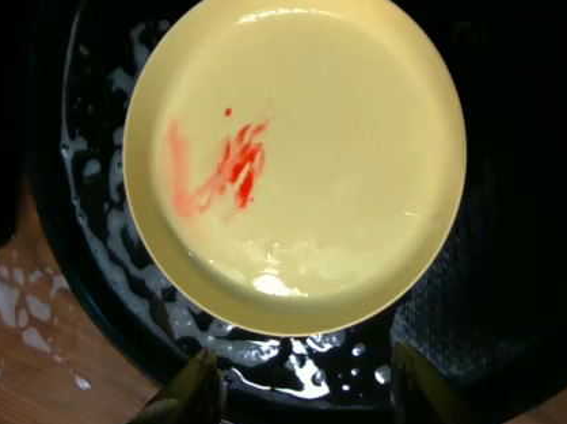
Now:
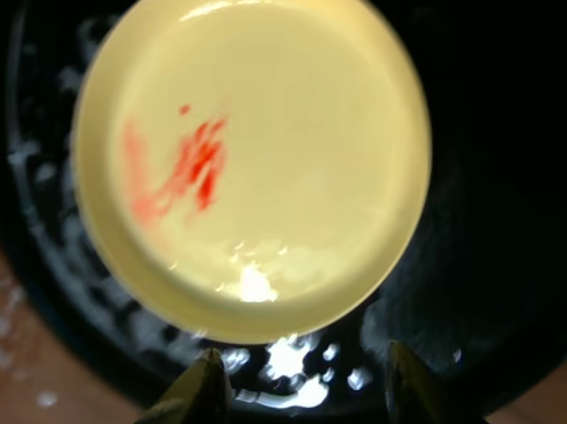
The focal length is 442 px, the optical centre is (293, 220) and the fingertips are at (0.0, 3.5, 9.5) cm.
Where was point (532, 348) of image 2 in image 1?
[559, 355]
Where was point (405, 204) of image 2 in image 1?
[439, 211]
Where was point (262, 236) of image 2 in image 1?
[297, 235]
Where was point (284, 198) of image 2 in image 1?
[320, 199]
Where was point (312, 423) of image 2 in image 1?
[334, 416]
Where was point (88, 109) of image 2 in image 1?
[136, 108]
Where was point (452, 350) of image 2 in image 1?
[478, 353]
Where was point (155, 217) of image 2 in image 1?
[195, 213]
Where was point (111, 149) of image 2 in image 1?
[156, 147]
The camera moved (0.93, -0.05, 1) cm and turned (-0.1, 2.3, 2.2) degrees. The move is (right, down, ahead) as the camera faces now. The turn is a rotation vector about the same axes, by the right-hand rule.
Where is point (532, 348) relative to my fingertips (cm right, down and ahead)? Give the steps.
Same point in image 1: (559, 355)
Lens distortion: small
Without the rotation = (559, 355) rotated by (0.1, -2.3, -2.2) degrees = (540, 341)
Parallax in x = 540 − 532 = 8 px, too small to triangulate
Depth ≈ 20.5 cm
Right of the camera = (x − centre x) × depth ÷ focal length = (532 − 293) × 20.5 ÷ 442 = 11.1 cm
Down from the camera = (y − centre y) × depth ÷ focal length = (348 − 220) × 20.5 ÷ 442 = 5.9 cm
From the fingertips = (right, down, depth) − fingertips = (11.1, 5.9, 20.5) − (0.0, 3.5, 9.5) = (11.1, 2.4, 11.0) cm
Would the fingertips close on that exact spot? no
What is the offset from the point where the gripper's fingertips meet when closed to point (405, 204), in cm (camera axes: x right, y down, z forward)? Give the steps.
Same point in image 1: (439, 211)
Lens distortion: small
Without the rotation = (439, 211) rotated by (0.1, -2.3, -2.2) degrees = (419, 205)
Parallax in x = 419 − 405 = 14 px
Pixels from centre = 419 − 293 = 126 px
Depth = (focal length × move right − pixels from centre × move ahead) ÷ parallax = (442 × 0.93 − 126 × 1) ÷ 14 = (411.06 − 126) ÷ 14 = 285.06 ÷ 14 = 20.4 cm
Right of the camera = (x − centre x) × depth ÷ focal length = (405 − 293) × 20.4 ÷ 442 = 5.2 cm
Down from the camera = (y − centre y) × depth ÷ focal length = (204 − 220) × 20.4 ÷ 442 = -0.7 cm
From the fingertips = (right, down, depth) − fingertips = (5.2, -0.7, 20.4) − (0.0, 3.5, 9.5) = (5.2, -4.2, 10.9) cm
Would the fingertips close on that exact spot? no
